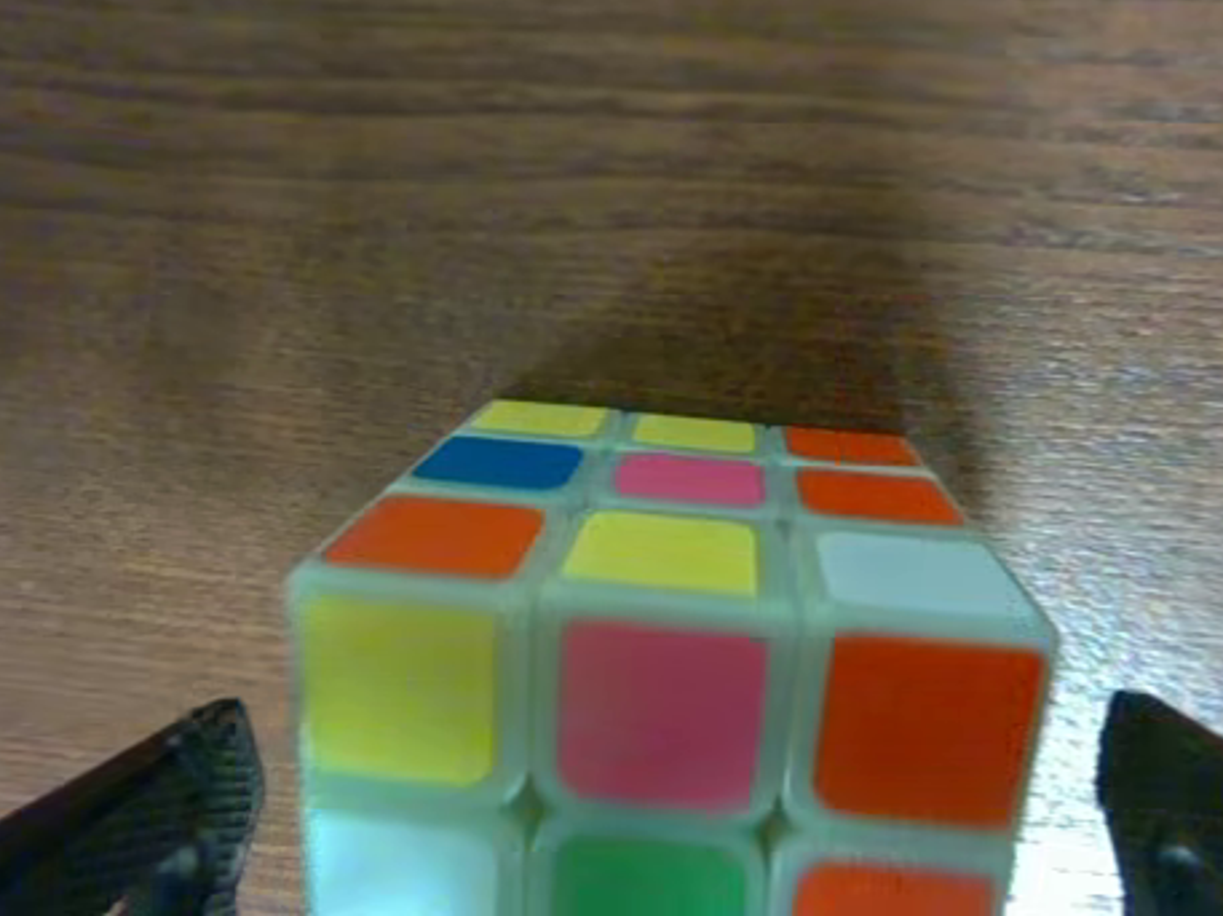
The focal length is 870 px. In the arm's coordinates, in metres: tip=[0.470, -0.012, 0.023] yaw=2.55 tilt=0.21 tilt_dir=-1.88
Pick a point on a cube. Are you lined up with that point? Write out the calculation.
Cube: pixel (630, 866)
Going straight down, the gripper lands at: (668, 626)
Error right in the image ≈ 0.001 m
Error up in the image ≈ 0.006 m, after correcting for the viewing angle (in raw pixels, the point is below the landing spot)
Image right, in the arm's axes = (cos(yaw), sin(yaw)) = (cos(2.55), sin(2.55)) = (-0.830, 0.558)
Image up, in the arm's axes = (-sin(yaw), cos(yaw)) = (-0.558, -0.830)
Move = error right × image right + error up × image up = 0.001 × (-0.830, 0.558) + 0.006 × (-0.558, -0.830) = (-0.004, -0.004) m
New position = tip + move = (0.470, -0.012) + (-0.004, -0.004) = (0.466, -0.016) m
Distance to move = √((-0.004)² + (-0.004)²) = 0.006 m
Lined up (within 0.02 m)? 0.006 < 0.02, so yes
